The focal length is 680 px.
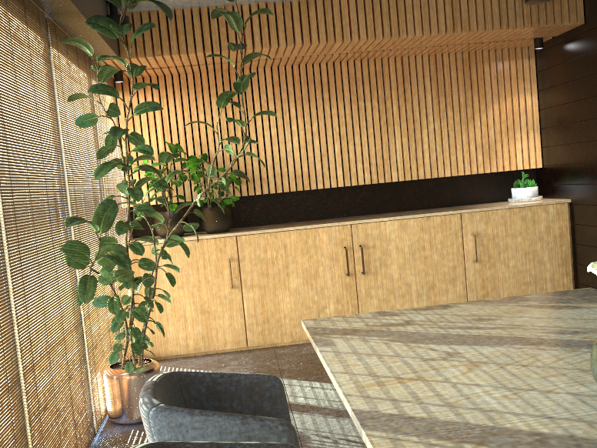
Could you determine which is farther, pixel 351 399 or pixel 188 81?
pixel 188 81

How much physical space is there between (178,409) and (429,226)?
518cm

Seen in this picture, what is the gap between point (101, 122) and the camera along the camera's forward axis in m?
6.52

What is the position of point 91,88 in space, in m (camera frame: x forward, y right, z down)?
(4.45, -1.35, -0.88)

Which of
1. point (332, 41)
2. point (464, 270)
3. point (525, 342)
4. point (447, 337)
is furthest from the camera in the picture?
point (464, 270)

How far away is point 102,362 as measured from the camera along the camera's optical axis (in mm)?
5474

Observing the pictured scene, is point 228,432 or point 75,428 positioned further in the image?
point 75,428

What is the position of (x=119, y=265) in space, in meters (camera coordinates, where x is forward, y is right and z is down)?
(4.35, -1.14, 0.26)

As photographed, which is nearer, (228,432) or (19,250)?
(228,432)

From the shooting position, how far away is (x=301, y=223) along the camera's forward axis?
7719 millimetres

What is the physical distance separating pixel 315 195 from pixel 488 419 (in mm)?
5984

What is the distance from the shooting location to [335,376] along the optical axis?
2.84 m

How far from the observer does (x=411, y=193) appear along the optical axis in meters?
8.22

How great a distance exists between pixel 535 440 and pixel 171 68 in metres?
6.07

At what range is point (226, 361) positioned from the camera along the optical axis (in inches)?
272

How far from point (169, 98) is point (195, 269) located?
6.52ft

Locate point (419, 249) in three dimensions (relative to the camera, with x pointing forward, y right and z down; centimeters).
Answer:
(744, 132, 28)

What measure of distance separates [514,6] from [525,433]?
5790 millimetres

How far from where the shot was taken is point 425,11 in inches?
266

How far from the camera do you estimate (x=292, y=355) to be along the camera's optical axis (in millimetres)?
6923

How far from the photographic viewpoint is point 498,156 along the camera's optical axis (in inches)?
319

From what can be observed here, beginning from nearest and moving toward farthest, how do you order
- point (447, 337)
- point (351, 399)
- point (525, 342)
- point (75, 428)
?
point (351, 399) < point (525, 342) < point (447, 337) < point (75, 428)

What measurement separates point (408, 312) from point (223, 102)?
7.27 ft
